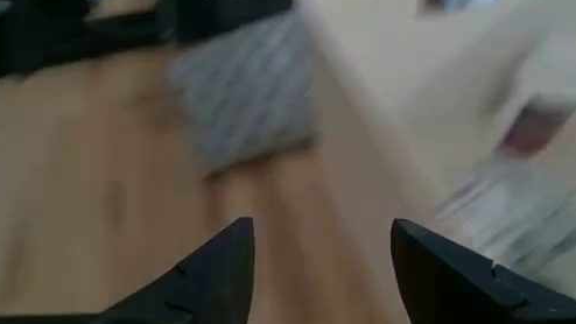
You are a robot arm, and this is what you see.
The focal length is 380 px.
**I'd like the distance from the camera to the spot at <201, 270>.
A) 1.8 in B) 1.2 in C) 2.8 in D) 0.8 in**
C

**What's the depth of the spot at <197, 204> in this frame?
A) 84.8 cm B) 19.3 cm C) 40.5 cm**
C

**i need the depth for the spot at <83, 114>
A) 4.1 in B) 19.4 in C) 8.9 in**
B

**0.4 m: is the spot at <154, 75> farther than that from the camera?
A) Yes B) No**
A

